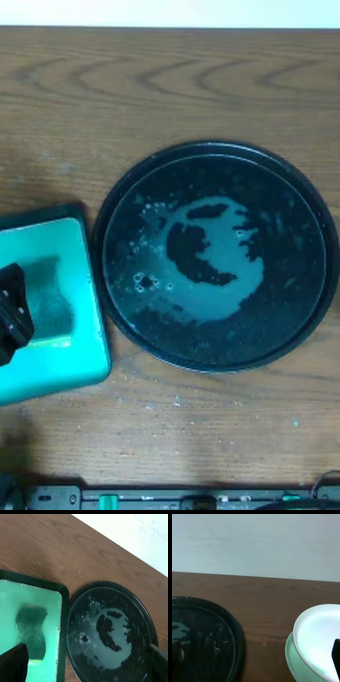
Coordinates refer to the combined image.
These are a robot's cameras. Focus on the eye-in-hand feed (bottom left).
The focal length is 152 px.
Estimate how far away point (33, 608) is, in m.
0.38
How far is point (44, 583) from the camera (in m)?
0.41
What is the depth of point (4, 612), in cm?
34.8
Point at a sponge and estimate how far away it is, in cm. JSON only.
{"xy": [31, 630], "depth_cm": 36.1}
